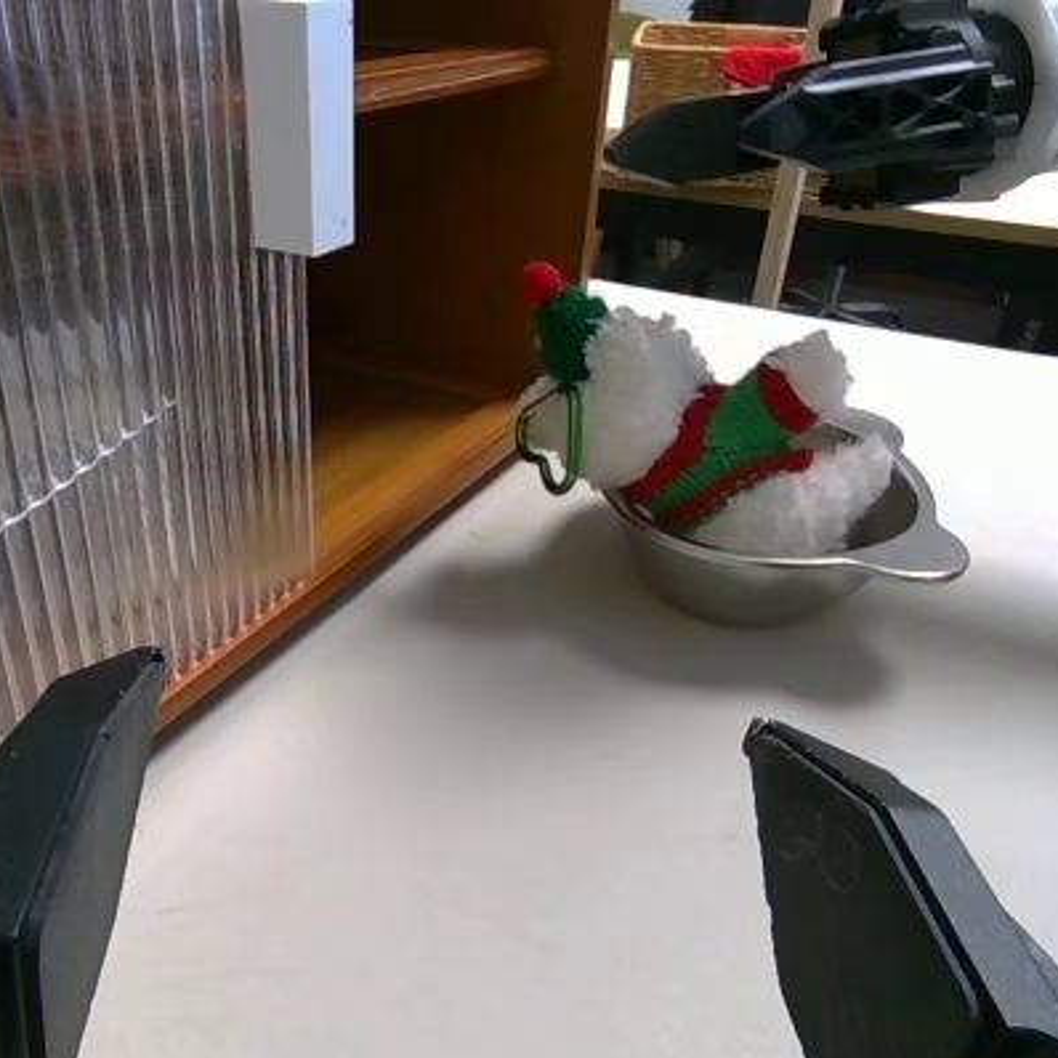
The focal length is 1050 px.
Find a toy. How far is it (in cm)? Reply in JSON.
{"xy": [719, 463], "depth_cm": 35.5}
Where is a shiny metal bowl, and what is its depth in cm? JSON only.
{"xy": [902, 543], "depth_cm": 33.7}
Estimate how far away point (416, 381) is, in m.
0.503
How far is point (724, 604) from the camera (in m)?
0.364
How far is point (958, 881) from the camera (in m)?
0.079
